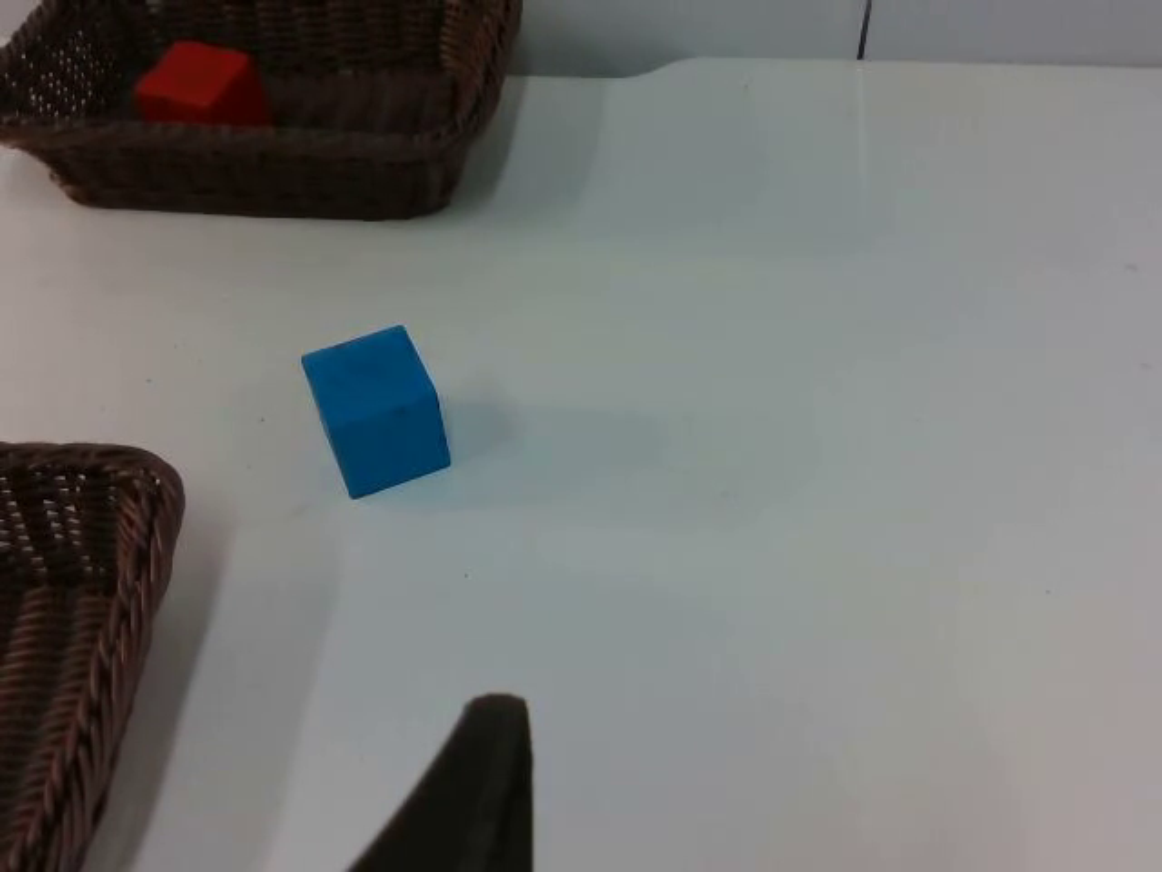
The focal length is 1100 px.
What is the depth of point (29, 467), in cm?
44.2
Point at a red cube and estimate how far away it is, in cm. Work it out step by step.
Location: (204, 82)
Endpoints: (139, 80), (260, 85)
Apparent size = √((260 − 139)² + (85 − 80)²) = 121 px
True size ≈ 6.4 cm
Depth = focal length × true size ÷ apparent size = 1100 × 6.4 ÷ 121 = 58.2 cm
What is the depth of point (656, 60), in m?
0.745
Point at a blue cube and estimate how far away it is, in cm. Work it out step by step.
Location: (376, 400)
Endpoints: (356, 341), (404, 480)
Apparent size = √((404 − 356)² + (480 − 341)²) = 147 px
True size ≈ 6.6 cm
Depth = focal length × true size ÷ apparent size = 1100 × 6.6 ÷ 147 = 49.4 cm
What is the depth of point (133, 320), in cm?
59.0
